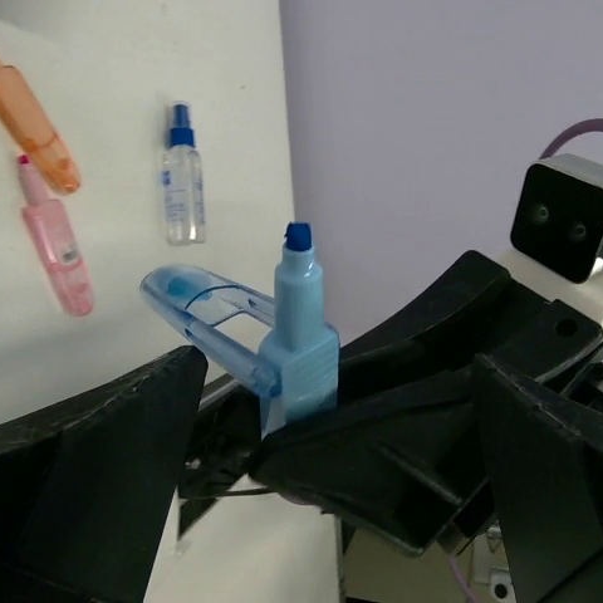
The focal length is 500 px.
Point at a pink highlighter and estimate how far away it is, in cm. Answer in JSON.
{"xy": [45, 219], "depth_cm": 32.9}
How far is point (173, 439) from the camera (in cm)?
12.9
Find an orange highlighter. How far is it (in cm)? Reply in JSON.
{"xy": [4, 87], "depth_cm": 30.0}
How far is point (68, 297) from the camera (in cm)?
34.9
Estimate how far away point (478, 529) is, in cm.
17.7
